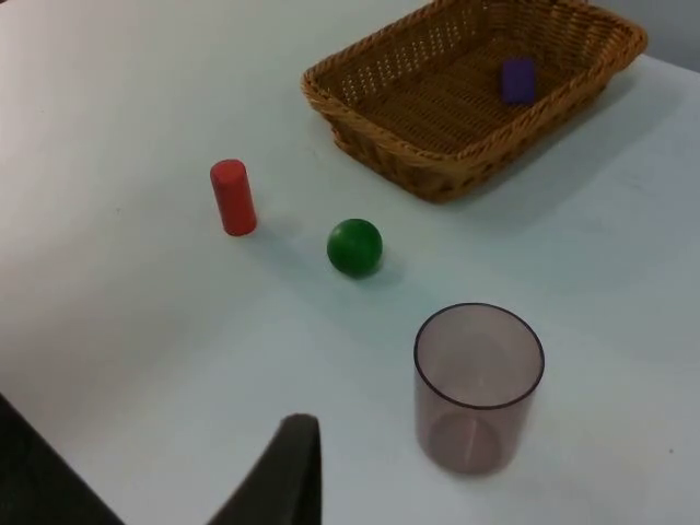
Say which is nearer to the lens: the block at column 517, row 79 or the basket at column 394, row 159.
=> basket
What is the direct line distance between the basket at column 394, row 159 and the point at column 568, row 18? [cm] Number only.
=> 27.3
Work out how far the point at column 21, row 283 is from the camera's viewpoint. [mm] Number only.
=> 547
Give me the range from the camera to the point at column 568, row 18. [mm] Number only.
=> 683
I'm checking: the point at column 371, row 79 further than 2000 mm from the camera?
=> no
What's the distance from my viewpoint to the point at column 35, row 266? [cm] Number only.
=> 56.0
